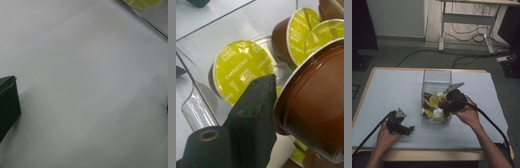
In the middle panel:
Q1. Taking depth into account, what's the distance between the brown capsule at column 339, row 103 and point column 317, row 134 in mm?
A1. 14

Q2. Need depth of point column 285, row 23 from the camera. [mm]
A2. 188

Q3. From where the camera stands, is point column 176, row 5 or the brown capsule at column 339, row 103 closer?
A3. brown capsule at column 339, row 103

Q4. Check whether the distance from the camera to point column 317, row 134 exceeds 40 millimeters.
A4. yes

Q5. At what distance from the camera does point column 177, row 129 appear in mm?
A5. 253

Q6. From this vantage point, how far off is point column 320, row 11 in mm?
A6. 200

